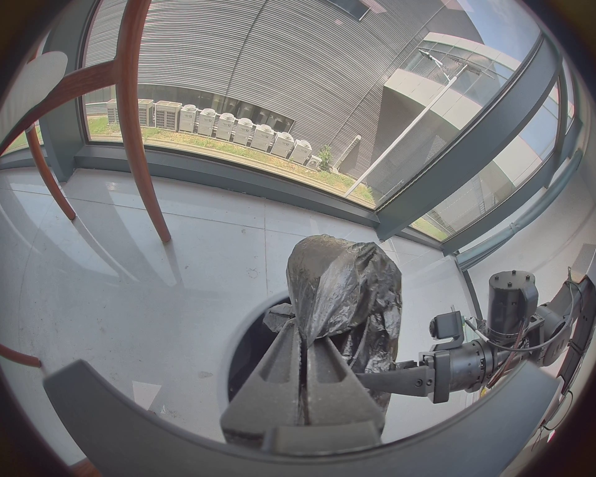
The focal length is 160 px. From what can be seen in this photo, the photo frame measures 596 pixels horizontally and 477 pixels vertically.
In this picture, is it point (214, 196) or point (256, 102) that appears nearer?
point (256, 102)

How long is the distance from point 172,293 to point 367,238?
0.840 m

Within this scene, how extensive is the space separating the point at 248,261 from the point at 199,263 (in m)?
0.132

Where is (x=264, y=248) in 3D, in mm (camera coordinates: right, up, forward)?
(-100, -30, 487)

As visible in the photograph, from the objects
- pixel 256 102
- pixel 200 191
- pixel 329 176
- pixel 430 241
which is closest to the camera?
pixel 256 102

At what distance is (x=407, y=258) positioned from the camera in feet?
3.045

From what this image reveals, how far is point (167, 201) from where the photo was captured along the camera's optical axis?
39.6cm

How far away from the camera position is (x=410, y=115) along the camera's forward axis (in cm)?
41.9

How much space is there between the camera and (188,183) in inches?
18.03

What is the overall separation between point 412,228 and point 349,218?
0.737 meters

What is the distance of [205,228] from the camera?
0.422 meters

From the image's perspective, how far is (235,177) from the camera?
19.65 inches

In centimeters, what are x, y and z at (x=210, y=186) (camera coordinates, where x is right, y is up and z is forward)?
(-29.6, 17.7, 49.5)

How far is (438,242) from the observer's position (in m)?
1.424

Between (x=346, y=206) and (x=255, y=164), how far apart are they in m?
0.446

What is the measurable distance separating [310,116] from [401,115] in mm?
333

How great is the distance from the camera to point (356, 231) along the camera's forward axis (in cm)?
78.0

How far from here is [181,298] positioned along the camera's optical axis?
0.309 meters

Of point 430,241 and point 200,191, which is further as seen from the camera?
point 430,241

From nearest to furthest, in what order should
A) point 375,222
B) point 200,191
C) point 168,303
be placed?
point 168,303
point 200,191
point 375,222

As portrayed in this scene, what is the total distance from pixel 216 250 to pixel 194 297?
13.7cm

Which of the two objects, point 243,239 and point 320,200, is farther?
point 320,200

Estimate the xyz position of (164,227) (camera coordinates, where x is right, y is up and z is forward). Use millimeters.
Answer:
(-307, 27, 305)
